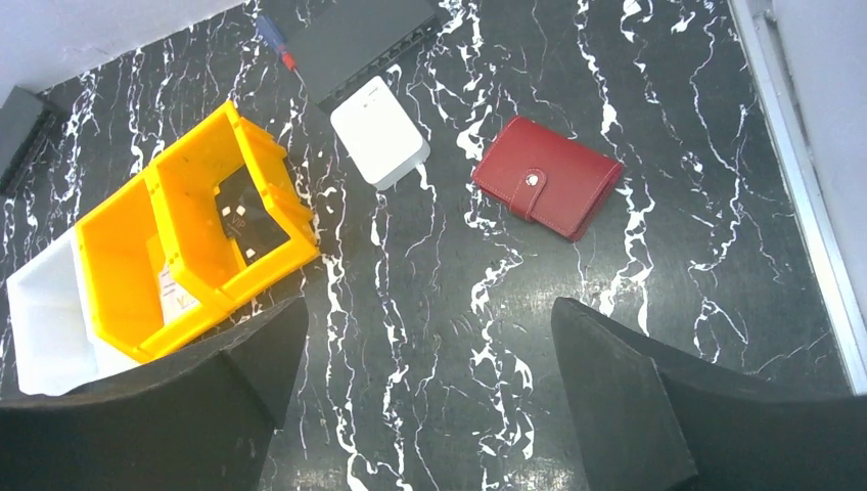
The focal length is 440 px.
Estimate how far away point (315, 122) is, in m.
0.504
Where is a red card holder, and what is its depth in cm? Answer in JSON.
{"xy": [547, 176], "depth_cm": 37.0}
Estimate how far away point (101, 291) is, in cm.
46.9
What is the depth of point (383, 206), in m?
0.449
